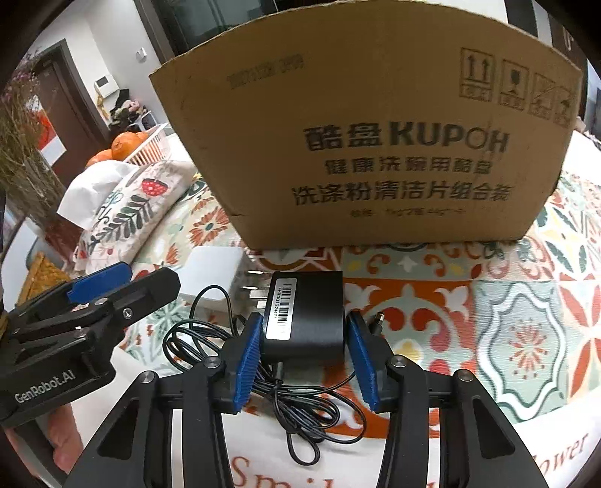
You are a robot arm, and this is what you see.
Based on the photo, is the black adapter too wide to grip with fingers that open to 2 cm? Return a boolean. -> true
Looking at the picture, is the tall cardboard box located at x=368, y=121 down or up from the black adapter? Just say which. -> up
